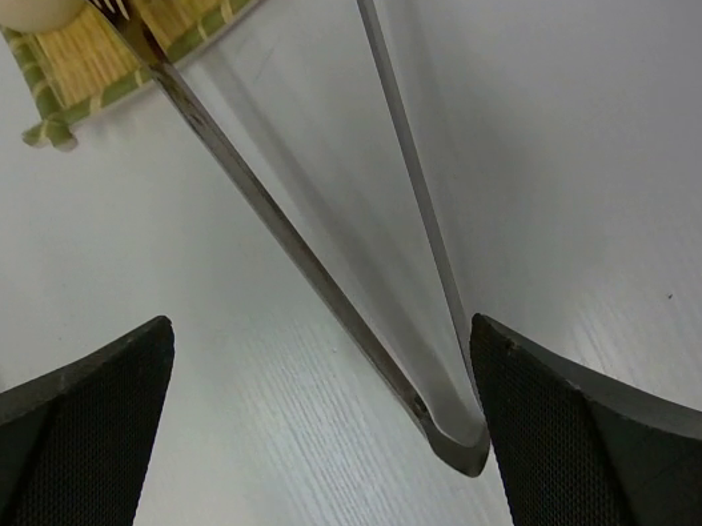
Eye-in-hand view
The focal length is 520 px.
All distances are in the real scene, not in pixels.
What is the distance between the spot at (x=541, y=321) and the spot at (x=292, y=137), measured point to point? I'd say 12cm.
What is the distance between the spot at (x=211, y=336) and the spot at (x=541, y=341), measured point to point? I'd say 13cm.
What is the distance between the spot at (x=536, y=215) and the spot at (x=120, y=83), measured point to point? I'd say 18cm.
